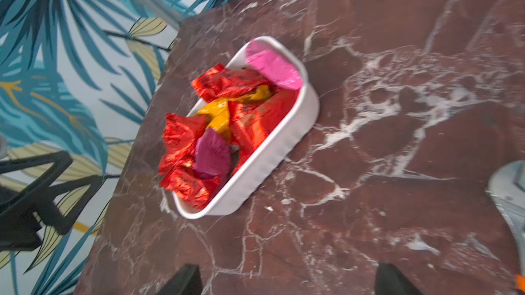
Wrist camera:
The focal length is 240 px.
[request] Any box in view?
[reply] Yes.
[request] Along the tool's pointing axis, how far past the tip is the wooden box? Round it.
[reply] Not in view.
